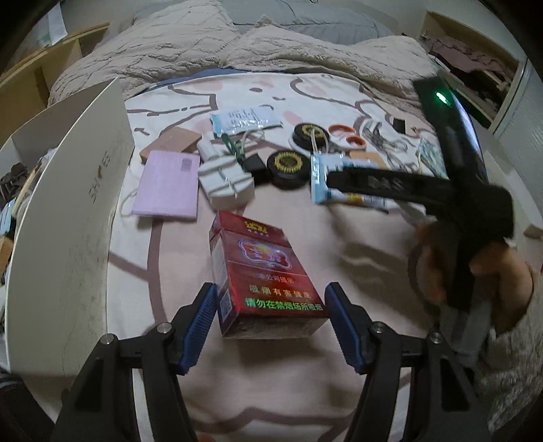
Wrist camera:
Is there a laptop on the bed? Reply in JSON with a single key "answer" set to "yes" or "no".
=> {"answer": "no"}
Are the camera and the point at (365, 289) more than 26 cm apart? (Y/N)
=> N
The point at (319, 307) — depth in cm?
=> approx. 11.1 cm
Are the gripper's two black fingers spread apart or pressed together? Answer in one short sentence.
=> The two fingers are spread apart.
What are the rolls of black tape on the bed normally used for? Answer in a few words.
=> Sticking or insulating things
